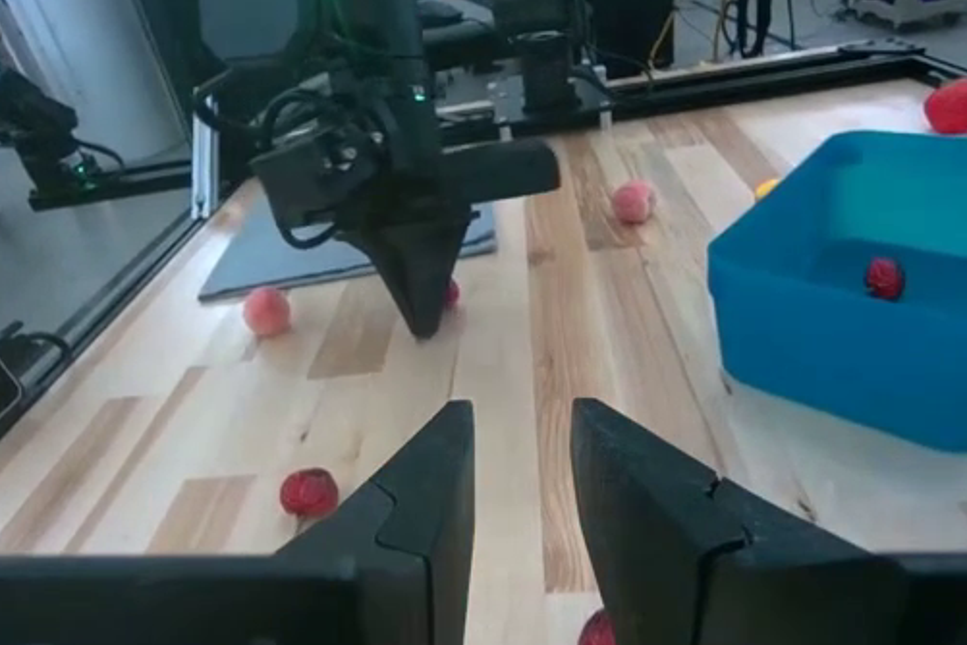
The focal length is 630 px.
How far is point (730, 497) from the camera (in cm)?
6.9
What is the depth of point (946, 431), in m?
0.24
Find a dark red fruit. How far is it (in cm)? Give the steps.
Pixel: (309, 487)
Opposite edges: (280, 492), (338, 492)
Size in pixels = 338 - 280 = 58 px
Physical size ~ 2.5 cm
Distance = focal length * physical size / size in pixels = 630 * 2.5 / 58 = 27.2 cm
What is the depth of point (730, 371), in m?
0.31
